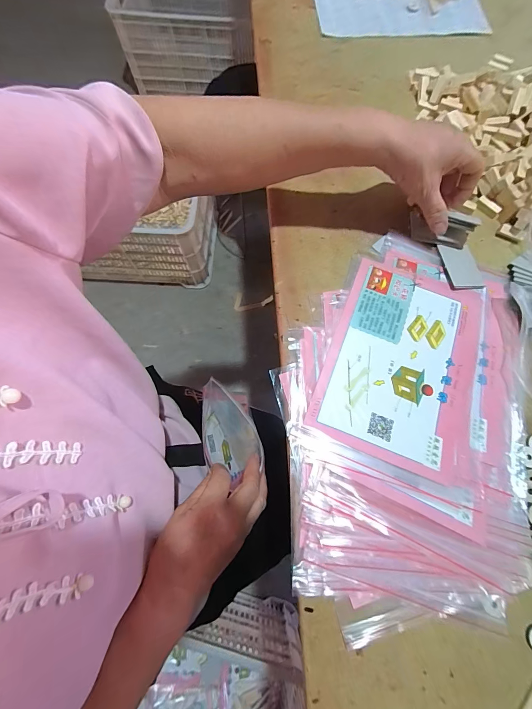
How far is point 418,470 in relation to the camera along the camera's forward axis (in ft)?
0.920

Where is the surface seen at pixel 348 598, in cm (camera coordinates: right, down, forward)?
(7.0, 20.6, 25.9)

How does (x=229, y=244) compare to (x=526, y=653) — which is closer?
(x=526, y=653)

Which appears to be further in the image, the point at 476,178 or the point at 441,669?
the point at 476,178

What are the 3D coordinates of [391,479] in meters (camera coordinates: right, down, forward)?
(0.114, 0.113, 0.277)

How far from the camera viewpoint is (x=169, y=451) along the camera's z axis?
1.272 feet

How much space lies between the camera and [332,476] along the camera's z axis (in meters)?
0.282

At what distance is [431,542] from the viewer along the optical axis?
0.835ft

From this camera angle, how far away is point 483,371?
32.3 cm

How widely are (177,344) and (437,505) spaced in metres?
1.010

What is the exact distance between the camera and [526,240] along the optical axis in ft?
1.230

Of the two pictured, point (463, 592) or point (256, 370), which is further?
point (256, 370)

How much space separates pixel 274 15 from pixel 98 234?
1.693ft

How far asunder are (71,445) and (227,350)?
35.65 inches

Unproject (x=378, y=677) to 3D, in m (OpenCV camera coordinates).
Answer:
(0.091, 0.261, 0.248)

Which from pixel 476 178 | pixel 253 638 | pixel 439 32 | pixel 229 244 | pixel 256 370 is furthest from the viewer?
pixel 229 244

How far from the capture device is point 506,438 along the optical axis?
0.984ft

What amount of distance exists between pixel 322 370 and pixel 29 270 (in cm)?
25.7

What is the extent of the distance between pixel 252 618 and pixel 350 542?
725 millimetres

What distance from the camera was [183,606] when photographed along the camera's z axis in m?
0.273

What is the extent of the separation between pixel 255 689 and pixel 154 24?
7.444 feet

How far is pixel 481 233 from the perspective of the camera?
1.264ft

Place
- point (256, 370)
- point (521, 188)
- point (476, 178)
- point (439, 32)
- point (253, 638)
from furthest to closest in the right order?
point (256, 370), point (253, 638), point (439, 32), point (521, 188), point (476, 178)
